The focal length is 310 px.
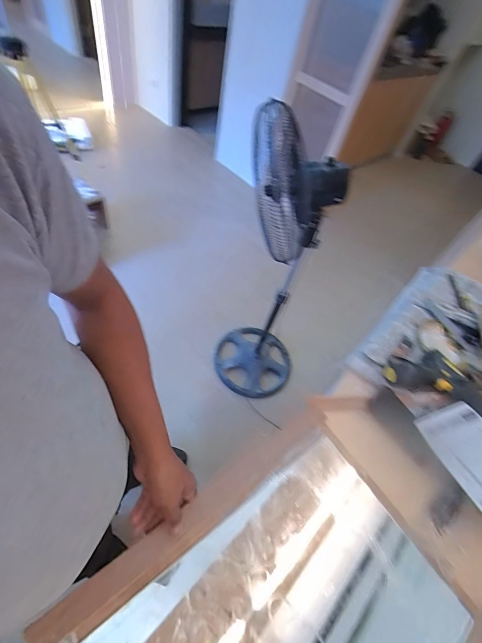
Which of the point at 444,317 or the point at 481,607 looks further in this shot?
the point at 444,317

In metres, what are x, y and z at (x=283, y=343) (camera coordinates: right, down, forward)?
(0.239, 0.123, 1.710)

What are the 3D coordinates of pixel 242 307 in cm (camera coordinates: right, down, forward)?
(0.7, -8.4, 182.7)

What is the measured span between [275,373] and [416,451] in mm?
973

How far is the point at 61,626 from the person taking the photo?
0.39m

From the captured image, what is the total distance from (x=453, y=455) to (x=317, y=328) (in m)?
1.15

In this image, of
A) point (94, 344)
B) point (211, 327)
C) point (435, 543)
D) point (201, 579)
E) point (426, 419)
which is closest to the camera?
point (94, 344)

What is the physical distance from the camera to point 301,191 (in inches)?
34.93

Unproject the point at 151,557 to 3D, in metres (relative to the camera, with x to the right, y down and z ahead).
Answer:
(-0.131, 0.346, 0.450)

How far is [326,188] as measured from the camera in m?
0.82

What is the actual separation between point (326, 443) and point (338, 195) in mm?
648

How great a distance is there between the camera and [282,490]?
0.54 m

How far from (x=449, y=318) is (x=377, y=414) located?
40.4 centimetres

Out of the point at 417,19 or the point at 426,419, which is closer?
the point at 426,419

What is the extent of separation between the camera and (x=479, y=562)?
1.707 ft

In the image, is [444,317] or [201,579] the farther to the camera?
[444,317]

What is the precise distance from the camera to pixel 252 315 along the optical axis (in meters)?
1.79

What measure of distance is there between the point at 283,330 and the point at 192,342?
1.673ft

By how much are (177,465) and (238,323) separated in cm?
130.1

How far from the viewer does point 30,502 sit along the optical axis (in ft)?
0.73

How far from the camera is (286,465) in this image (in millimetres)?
559

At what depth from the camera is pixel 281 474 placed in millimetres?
548

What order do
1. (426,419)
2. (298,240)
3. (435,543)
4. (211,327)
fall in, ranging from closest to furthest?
(435,543) → (426,419) → (298,240) → (211,327)
